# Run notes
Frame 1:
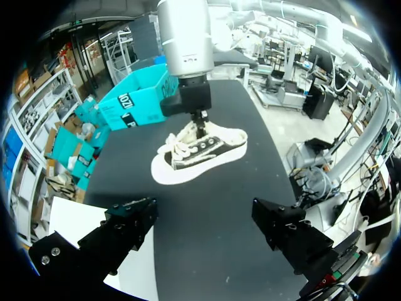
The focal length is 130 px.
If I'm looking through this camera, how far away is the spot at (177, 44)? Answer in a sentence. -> The z-distance from the camera to the spot at (177, 44) is 16.8 centimeters.
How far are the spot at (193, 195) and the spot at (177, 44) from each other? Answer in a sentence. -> The distance separating the spot at (193, 195) and the spot at (177, 44) is roughly 33.0 centimeters.
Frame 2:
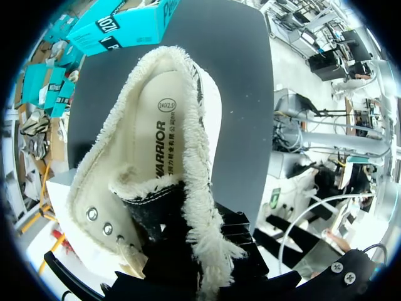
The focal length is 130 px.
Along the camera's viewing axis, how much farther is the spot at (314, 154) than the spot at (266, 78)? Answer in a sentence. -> The range offset of the spot at (314, 154) beyond the spot at (266, 78) is 80.9 centimeters.
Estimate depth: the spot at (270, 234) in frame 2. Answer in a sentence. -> The image puts the spot at (270, 234) in frame 2 at a depth of 151.7 centimeters.
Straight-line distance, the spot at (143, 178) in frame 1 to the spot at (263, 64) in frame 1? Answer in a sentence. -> Between the spot at (143, 178) in frame 1 and the spot at (263, 64) in frame 1, the distance is 342.9 centimeters.
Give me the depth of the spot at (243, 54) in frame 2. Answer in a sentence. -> Looking through the camera, the spot at (243, 54) in frame 2 is about 33.2 centimeters away.
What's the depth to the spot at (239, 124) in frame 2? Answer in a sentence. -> The range from the camera to the spot at (239, 124) in frame 2 is 36.3 centimeters.
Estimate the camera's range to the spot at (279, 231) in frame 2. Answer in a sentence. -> The spot at (279, 231) in frame 2 lies at roughly 155.1 centimeters from the camera.
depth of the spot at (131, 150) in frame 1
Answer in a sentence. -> The camera depth at the spot at (131, 150) in frame 1 is 42.6 centimeters.
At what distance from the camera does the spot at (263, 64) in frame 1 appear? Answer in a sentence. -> Seen from the camera, the spot at (263, 64) in frame 1 lies at a depth of 241.5 centimeters.
